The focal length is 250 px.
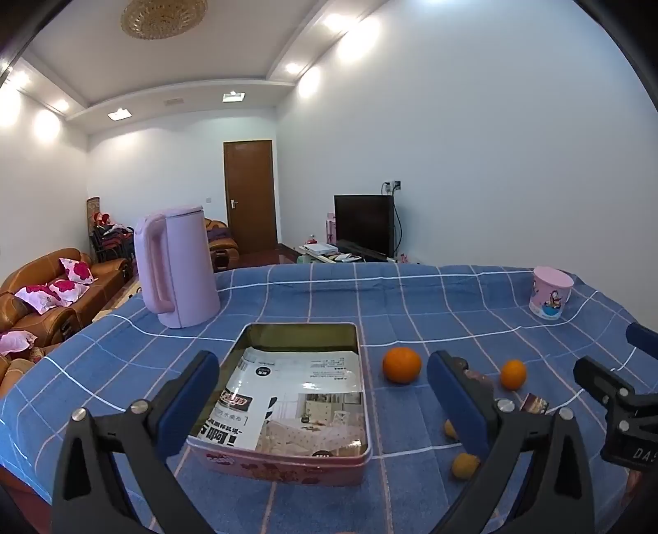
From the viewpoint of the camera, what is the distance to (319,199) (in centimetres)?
284.9

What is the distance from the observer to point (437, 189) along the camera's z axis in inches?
53.55

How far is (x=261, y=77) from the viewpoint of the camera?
2.671 meters

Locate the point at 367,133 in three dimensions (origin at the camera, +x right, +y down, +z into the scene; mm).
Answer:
(381, -1227, 1813)

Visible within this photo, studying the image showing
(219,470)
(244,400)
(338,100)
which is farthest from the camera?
(338,100)

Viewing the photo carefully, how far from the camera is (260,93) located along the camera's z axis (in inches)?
120.76

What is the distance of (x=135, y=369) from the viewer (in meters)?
0.276

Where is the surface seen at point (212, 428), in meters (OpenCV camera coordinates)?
(-0.106, 0.142, 0.196)

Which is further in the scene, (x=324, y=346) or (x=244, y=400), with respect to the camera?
(x=324, y=346)

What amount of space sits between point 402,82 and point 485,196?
1.040 metres

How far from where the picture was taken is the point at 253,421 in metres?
0.218

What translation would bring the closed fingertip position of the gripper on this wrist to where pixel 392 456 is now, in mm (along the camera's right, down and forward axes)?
(62, 118, 44)

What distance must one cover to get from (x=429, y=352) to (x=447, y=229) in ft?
4.179

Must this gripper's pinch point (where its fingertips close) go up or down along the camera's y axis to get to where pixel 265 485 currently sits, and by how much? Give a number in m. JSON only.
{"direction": "down", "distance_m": 0.131}

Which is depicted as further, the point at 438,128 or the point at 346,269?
the point at 438,128

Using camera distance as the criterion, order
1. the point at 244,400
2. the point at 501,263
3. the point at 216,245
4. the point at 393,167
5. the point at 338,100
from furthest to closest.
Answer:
the point at 216,245 → the point at 338,100 → the point at 393,167 → the point at 501,263 → the point at 244,400

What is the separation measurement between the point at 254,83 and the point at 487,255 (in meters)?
3.613

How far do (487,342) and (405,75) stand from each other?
1837mm

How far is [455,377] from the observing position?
78 mm

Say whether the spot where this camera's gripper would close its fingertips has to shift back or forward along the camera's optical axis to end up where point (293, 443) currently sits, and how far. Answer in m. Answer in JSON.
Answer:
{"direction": "forward", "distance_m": 0.064}

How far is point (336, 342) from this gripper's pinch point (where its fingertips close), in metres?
0.207

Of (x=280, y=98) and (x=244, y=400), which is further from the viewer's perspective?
(x=280, y=98)

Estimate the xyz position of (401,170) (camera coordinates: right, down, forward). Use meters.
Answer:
(0.560, -0.782, 1.599)

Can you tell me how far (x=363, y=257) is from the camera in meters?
1.950

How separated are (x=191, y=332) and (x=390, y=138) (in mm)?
1822

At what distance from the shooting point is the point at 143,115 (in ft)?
8.707

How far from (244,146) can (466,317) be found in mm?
4451
